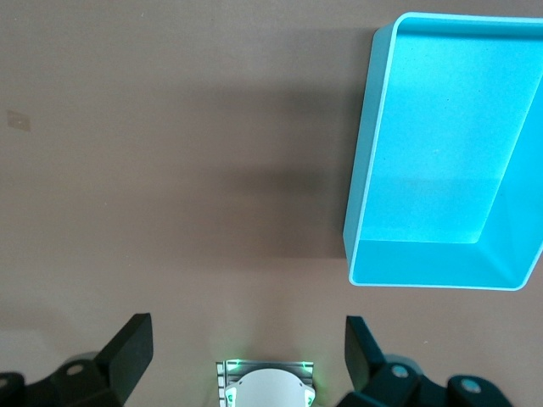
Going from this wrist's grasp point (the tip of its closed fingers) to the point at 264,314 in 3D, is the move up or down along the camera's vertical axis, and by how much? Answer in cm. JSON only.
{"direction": "down", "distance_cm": 14.1}

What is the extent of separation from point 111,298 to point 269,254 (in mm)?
299

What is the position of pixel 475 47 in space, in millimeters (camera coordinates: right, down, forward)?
(249, -194, 400)

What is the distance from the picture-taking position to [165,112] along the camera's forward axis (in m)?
0.438

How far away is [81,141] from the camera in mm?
455

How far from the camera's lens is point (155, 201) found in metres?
0.497

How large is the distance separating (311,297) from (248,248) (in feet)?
0.496

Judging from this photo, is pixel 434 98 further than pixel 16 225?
No

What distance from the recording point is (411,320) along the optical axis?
0.606m

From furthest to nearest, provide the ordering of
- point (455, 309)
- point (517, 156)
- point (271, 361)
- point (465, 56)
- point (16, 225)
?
point (271, 361), point (455, 309), point (16, 225), point (517, 156), point (465, 56)

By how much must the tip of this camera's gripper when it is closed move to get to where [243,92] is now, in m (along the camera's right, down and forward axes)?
(-0.028, -0.206, 0.263)

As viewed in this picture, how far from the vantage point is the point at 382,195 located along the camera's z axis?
493mm

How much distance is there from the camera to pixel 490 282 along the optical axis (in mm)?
451

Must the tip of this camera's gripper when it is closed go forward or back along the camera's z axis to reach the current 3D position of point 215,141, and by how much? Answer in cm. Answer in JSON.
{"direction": "forward", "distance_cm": 29.2}

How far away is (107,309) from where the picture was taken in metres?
0.596

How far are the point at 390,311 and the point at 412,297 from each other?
0.158 feet

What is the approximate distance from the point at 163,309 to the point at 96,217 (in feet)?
0.681

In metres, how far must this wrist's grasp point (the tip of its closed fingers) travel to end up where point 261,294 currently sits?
0.428

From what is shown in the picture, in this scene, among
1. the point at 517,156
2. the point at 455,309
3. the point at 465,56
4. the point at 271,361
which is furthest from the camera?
the point at 271,361

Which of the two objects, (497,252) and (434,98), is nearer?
(434,98)

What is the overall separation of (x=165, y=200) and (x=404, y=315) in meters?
0.466

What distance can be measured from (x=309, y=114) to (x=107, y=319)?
519 millimetres

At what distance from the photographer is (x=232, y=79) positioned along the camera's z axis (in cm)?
42.0

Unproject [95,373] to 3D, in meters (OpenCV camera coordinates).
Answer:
(-0.058, 0.055, 0.106)

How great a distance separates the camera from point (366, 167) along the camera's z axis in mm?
385

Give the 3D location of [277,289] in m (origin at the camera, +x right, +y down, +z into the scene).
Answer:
(0.006, 0.148, 0.575)

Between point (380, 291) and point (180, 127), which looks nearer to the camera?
point (180, 127)
